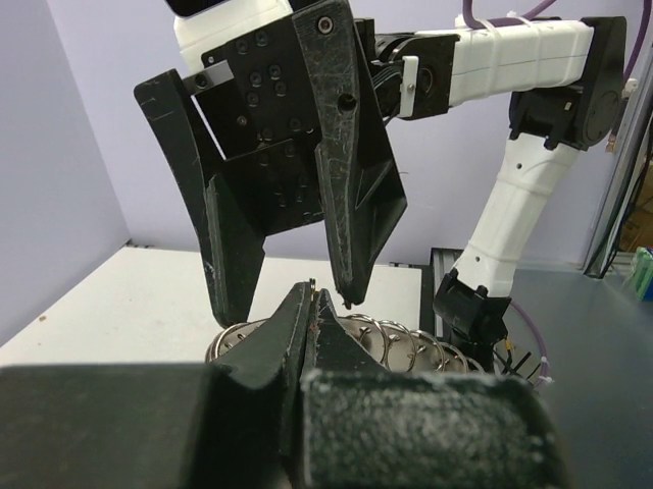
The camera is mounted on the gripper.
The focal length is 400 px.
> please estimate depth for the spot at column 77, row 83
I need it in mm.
823 mm
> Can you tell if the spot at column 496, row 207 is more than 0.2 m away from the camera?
Yes
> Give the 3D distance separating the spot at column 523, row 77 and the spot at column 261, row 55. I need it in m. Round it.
0.28 m
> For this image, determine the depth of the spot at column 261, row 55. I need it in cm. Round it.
18 cm
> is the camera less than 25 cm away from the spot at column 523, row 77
No
